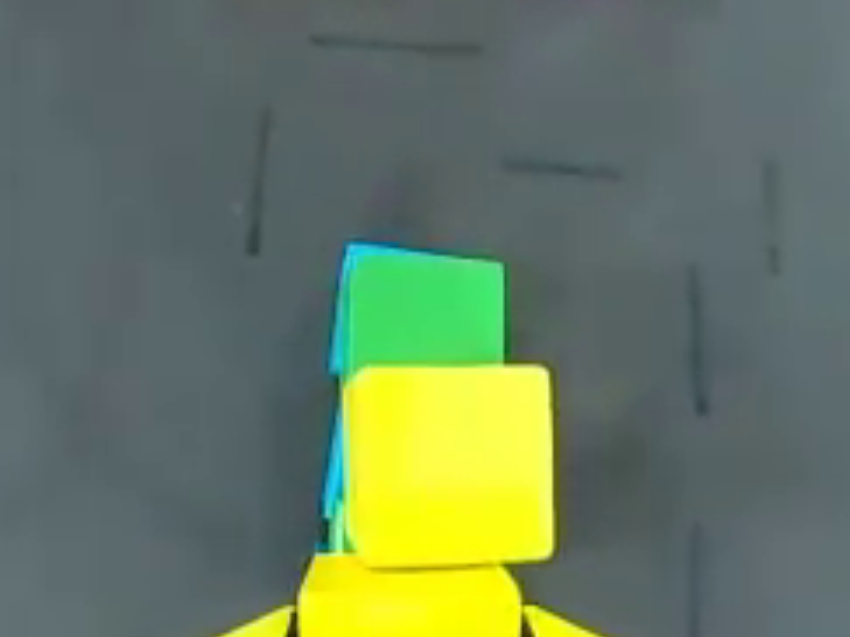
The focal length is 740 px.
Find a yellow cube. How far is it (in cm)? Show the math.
Position in the image: (449, 446)
Opposite edges: (348, 465), (550, 465)
Apparent size = 550 - 348 = 202 px
True size ≈ 3.0 cm
Depth = focal length × true size / apparent size = 740 × 3.0 / 202 = 11.0 cm
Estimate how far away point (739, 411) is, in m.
0.214
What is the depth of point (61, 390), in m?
0.181
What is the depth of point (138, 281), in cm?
18.8
